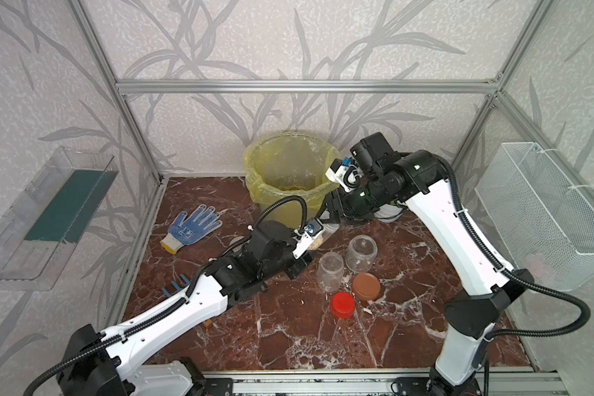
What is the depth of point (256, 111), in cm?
105.5
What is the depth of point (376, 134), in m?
0.57
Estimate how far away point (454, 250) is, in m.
0.48
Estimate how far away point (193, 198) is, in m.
1.17
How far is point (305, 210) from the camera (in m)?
0.61
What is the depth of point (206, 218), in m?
1.10
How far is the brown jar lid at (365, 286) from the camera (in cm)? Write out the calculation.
Physical size ≈ 8.7 cm
Edge pixels: (354, 276), (376, 297)
Apparent size = sqrt((376 - 354)^2 + (297 - 276)^2) = 30 px
Focal length ≈ 310 px
Depth = focal length * physical size / apparent size = 310 * 8.7 / 30 = 89.9 cm
